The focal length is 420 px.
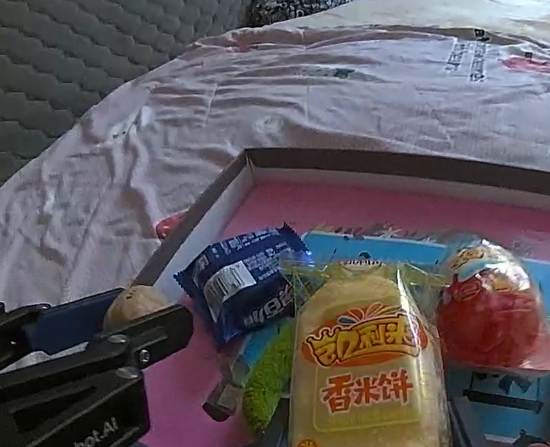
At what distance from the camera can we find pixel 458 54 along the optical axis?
505 millimetres

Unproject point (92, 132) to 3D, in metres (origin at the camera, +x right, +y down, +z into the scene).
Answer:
(-0.257, -0.131, 0.538)

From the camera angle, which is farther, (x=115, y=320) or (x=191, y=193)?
(x=191, y=193)

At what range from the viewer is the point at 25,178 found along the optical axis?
1.603 ft

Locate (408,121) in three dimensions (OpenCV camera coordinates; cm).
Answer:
(11.4, -9.4, 35.8)

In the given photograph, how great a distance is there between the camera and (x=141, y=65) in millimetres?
802

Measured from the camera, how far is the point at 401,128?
0.35 meters

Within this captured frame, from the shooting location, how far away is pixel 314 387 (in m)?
0.10

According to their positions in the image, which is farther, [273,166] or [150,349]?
[273,166]

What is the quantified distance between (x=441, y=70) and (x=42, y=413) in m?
0.51

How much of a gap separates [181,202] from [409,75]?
29.7cm

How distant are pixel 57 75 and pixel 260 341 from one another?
2.194ft

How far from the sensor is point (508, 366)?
0.14m

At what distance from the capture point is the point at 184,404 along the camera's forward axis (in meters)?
0.20

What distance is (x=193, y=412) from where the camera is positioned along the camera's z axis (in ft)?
0.64

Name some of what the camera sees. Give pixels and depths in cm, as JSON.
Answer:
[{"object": "rice-cracker packet", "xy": [367, 405], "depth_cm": 9.2}]

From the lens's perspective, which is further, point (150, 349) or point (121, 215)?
point (121, 215)

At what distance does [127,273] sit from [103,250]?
46 mm
